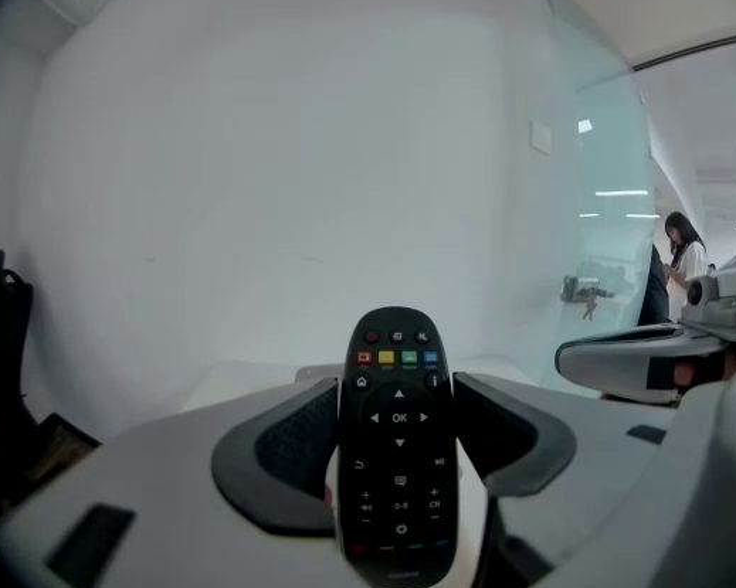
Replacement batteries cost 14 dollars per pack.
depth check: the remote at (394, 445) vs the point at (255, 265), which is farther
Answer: The point at (255, 265).
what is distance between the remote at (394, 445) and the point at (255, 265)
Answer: ~0.461 m.
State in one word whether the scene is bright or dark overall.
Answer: Bright
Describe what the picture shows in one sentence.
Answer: A gripper holds a black remote control in front of a plain white wall, with a glass door and a long-haired person off to the right.
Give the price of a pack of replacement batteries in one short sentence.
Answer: A pack of replacement batteries costs 14 dollars.
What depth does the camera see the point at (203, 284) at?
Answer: ~0.445 m.
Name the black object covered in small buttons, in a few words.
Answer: A TV remote control
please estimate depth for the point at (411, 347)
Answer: ~0.109 m.
